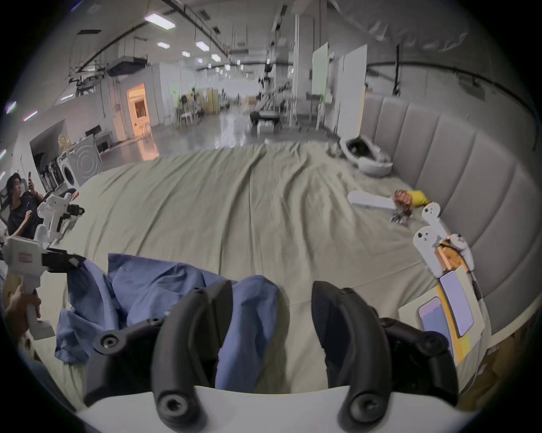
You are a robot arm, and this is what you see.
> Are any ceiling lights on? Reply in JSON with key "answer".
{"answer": "yes"}
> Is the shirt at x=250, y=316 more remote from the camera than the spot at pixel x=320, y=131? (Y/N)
N
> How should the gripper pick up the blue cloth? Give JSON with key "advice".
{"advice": "Pinch a raised fold or edge of the cloth, close firmly, and lift slowly so that it doesn't drag the sheet."}
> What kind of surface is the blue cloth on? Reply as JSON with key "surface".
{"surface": "a bed with a beige-green sheet"}
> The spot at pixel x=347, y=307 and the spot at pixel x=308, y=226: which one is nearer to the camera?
The spot at pixel x=347, y=307
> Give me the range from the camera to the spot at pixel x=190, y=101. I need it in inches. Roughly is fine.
180 in
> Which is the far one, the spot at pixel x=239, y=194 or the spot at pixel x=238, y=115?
The spot at pixel x=238, y=115
